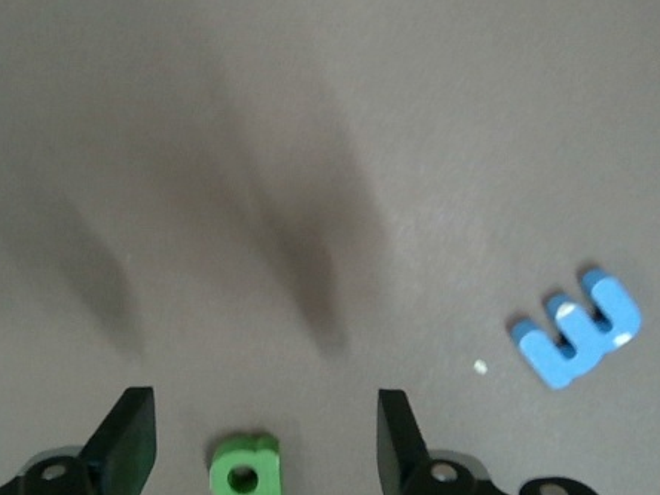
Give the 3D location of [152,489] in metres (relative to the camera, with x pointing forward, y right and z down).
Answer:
(0.203, -0.063, 0.085)

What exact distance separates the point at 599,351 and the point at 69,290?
0.170 meters

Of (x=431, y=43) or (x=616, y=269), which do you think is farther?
(x=616, y=269)

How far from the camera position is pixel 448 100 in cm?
16.9

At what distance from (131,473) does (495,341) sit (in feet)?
0.390

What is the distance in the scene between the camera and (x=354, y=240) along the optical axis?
0.592 ft

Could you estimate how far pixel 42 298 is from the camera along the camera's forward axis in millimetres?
179

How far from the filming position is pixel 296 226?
0.583 ft

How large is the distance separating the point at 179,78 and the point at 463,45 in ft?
0.270

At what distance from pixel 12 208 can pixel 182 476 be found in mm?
107

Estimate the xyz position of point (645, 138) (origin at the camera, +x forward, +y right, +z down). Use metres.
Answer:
(0.177, 0.096, -0.033)

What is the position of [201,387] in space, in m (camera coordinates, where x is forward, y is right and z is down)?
(0.192, -0.043, 0.046)

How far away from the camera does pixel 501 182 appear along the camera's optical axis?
17.8 cm

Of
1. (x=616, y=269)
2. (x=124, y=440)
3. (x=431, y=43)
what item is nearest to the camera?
(x=124, y=440)

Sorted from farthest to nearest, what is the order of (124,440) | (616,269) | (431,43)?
(616,269) > (431,43) > (124,440)

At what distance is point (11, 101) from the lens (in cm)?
16.0

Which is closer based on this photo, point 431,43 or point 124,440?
point 124,440

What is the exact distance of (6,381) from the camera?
186 millimetres

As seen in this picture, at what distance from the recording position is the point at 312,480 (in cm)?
20.6

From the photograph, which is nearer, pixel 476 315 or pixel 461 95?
pixel 461 95

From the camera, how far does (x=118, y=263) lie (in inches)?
6.97

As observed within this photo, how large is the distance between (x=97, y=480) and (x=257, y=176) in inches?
3.62

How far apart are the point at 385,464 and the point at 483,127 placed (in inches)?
3.89
